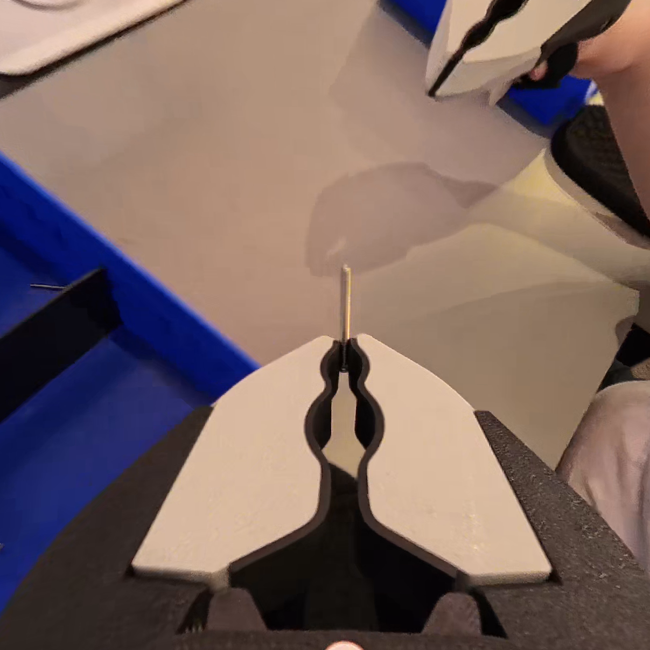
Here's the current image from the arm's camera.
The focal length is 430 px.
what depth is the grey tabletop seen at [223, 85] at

The camera is 46.8 centimetres from the grey tabletop seen at [223, 85].

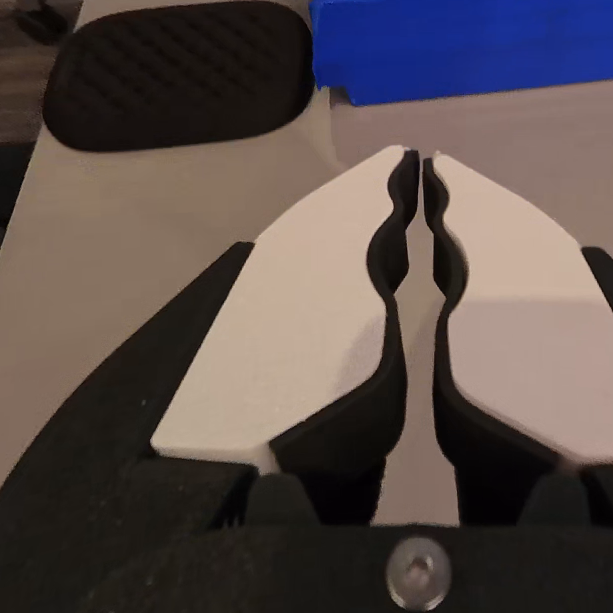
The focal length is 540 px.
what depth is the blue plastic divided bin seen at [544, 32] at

The camera is 28.0 centimetres from the blue plastic divided bin seen at [544, 32].

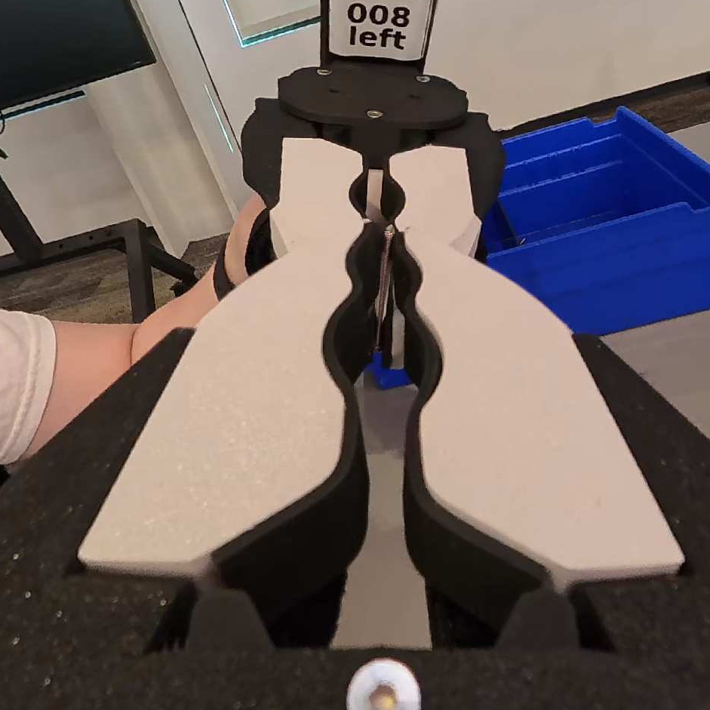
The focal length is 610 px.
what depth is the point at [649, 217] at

The camera is 38.3 centimetres from the point at [649, 217].

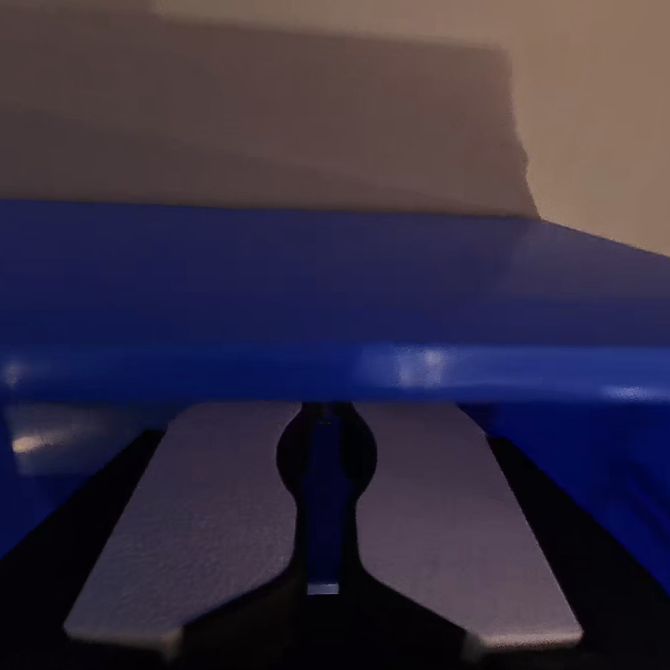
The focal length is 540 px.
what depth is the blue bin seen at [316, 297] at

The camera is 5.6 centimetres from the blue bin seen at [316, 297].

